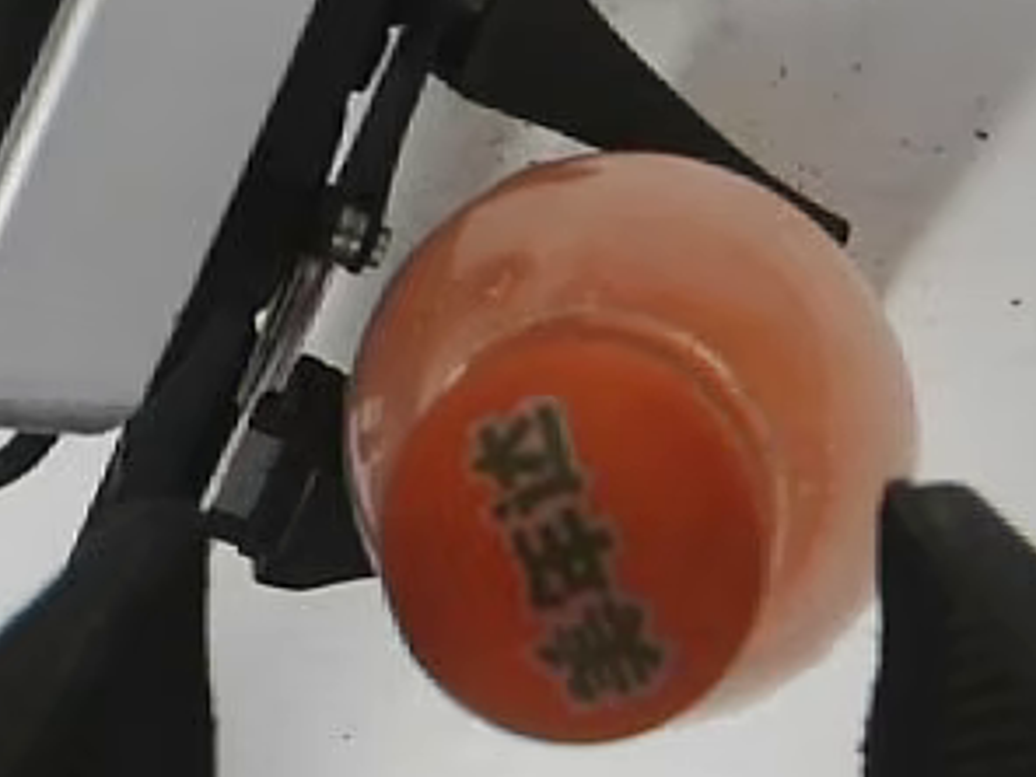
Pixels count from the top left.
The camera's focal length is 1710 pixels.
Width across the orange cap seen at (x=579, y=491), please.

0.029 meters

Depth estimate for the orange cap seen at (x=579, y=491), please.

0.121 meters

